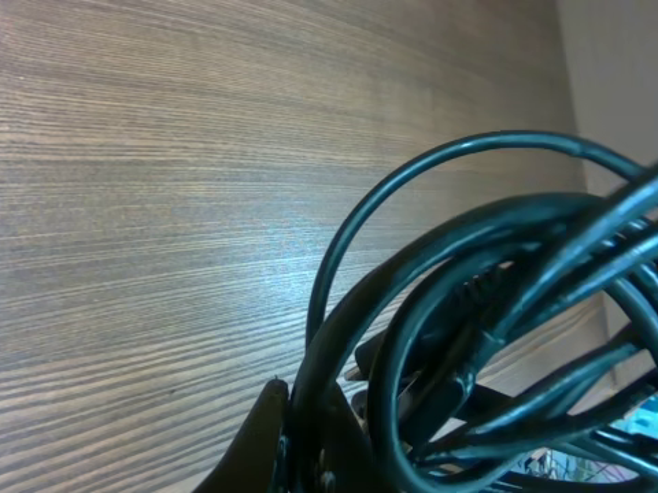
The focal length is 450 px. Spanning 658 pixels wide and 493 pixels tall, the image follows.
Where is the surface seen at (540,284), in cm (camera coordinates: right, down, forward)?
(4.5, 0.8, 9.8)

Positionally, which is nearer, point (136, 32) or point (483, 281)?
point (483, 281)

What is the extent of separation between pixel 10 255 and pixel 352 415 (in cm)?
25.0

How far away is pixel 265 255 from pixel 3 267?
17.8cm

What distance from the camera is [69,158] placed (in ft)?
0.88

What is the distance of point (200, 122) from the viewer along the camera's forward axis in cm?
33.2

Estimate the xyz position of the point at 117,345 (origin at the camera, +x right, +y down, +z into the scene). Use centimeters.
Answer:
(-13.5, 6.3, 27.5)

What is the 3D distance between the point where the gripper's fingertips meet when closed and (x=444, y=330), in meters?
0.04

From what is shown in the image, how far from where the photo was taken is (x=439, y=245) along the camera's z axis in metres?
0.10

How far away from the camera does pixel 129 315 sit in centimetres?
28.2

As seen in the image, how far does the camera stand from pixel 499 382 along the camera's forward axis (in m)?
0.58

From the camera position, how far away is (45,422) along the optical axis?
0.24 m

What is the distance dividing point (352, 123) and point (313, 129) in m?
0.06

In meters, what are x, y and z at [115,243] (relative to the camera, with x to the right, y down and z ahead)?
(-0.139, -0.002, 0.282)

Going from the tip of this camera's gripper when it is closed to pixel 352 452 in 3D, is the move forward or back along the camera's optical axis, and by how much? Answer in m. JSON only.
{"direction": "back", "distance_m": 0.031}

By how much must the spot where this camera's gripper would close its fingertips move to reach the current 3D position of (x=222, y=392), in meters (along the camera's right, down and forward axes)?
(-0.072, 0.073, 0.226)

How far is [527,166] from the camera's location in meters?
0.70

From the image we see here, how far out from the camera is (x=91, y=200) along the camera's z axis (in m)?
0.27

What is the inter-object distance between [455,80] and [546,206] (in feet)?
1.77

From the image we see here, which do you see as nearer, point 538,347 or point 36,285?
point 36,285

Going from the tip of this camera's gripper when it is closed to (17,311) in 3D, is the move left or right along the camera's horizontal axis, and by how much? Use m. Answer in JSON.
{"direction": "left", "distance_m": 0.171}

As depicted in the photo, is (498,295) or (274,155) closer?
(498,295)

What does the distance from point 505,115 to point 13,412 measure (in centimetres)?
67.4

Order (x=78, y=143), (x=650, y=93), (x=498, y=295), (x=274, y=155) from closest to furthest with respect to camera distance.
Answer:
(x=498, y=295)
(x=78, y=143)
(x=274, y=155)
(x=650, y=93)

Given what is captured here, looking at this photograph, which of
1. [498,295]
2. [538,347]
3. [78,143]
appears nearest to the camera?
[498,295]

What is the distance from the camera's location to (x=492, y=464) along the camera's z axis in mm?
117

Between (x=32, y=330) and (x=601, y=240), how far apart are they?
27.7 cm
